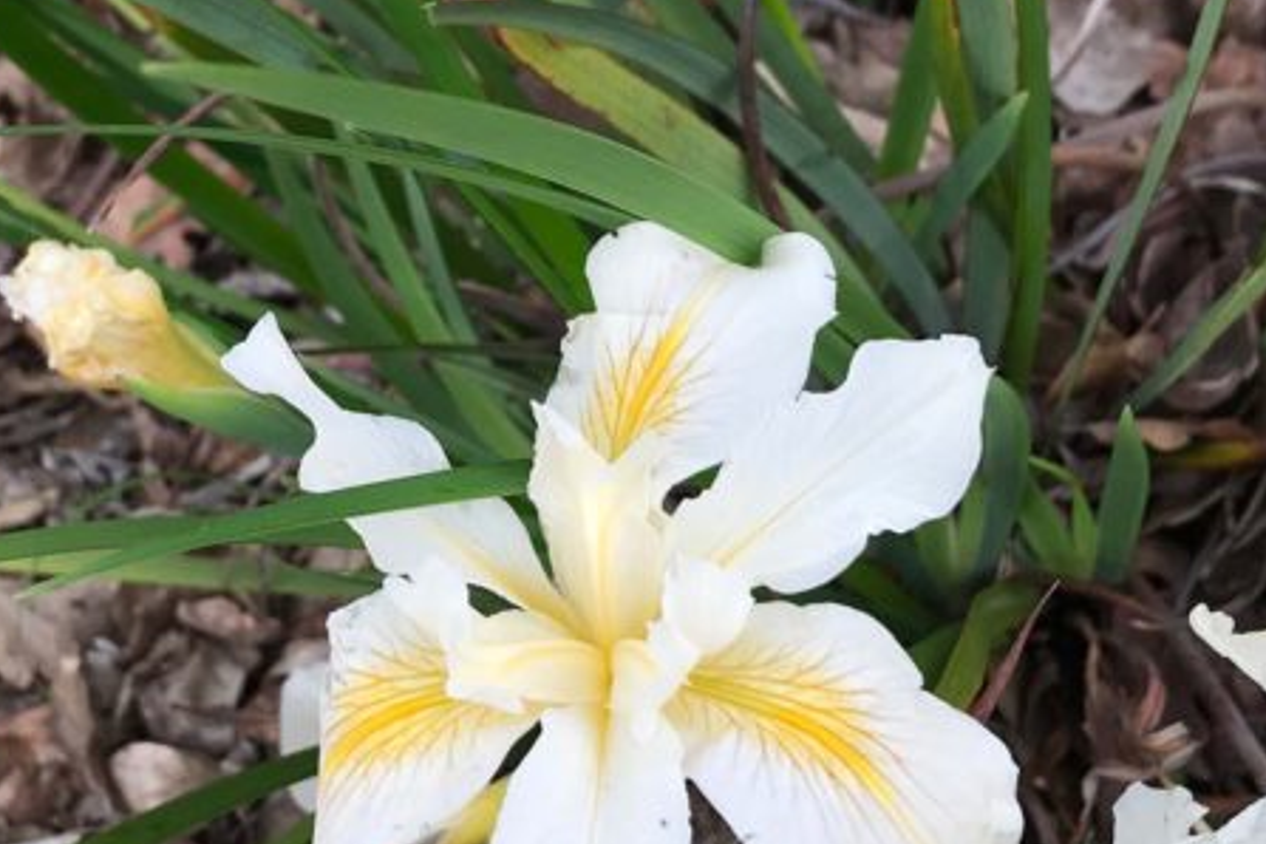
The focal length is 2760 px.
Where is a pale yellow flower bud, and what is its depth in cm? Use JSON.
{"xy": [109, 324], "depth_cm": 29.3}
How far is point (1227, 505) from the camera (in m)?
0.365
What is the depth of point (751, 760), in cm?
25.4
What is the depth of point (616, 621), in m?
0.263
